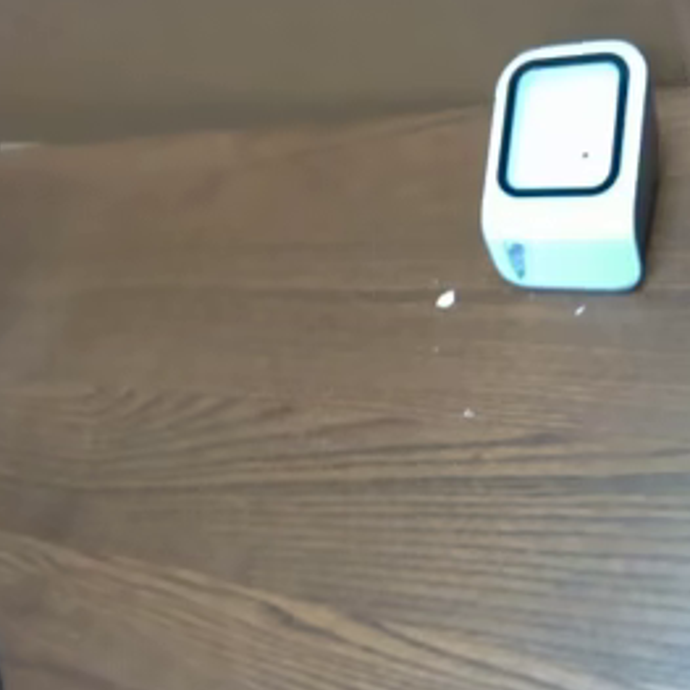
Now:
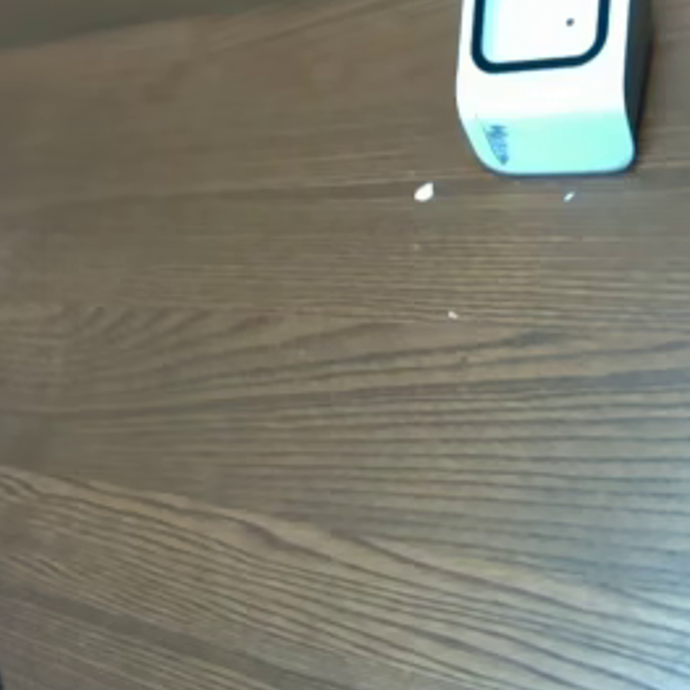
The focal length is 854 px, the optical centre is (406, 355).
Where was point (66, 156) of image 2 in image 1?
[107, 247]
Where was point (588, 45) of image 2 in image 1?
[603, 178]
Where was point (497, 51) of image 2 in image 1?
[519, 178]
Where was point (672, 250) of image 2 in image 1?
[674, 364]
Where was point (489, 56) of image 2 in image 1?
[512, 182]
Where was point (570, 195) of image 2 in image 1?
[581, 309]
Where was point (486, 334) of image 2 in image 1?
[500, 433]
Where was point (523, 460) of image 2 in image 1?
[531, 552]
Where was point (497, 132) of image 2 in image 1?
[516, 249]
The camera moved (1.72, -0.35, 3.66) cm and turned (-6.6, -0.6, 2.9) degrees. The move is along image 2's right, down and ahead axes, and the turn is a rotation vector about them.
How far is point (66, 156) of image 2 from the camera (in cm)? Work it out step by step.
Same point in image 1: (107, 247)
Lens distortion: small
Corrected for the turn = (107, 247) rotated by (6.6, 0.6, -2.9) degrees = (103, 161)
Parallax in x = 103 - 66 = 37 px
Pixels from centre = 103 - 406 = -303 px
Depth = (focal length * move right - pixels from centre * move ahead) / parallax = (854 * 1.72 - (-303) * 3.66) / 37 = (1468.88 - (-1108.98)) / 37 = 2577.86 / 37 = 69.7 cm
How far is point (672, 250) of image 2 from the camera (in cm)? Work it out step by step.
Same point in image 1: (674, 364)
Lens distortion: small
Corrected for the turn = (674, 364) rotated by (6.6, 0.6, -2.9) degrees = (683, 251)
Parallax in x = 683 - 672 = 11 px
Pixels from centre = 683 - 406 = 277 px
Depth = (focal length * move right - pixels from centre * move ahead) / parallax = (854 * 1.72 - 277 * 3.66) / 11 = (1468.88 - 1013.82) / 11 = 455.06 / 11 = 41.4 cm
